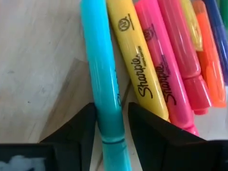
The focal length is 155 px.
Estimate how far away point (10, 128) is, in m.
0.09
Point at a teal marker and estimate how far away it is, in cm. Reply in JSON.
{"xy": [101, 90], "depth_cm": 8.6}
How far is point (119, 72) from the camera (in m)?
0.10
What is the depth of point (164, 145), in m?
0.06
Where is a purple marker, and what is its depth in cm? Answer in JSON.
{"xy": [223, 43], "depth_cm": 11.6}
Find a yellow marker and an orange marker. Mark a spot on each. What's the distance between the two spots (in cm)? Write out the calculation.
Yellow marker: pixel (134, 57), depth ≈ 9.0 cm
Orange marker: pixel (209, 62), depth ≈ 10.8 cm
Difference across the image ≈ 5.7 cm
Depth difference = 10.8 − 9.0 = 1.8 cm
Distance = √(difference across the image² + depth difference²) = √(5.7² + 1.8²) = 6.0 cm
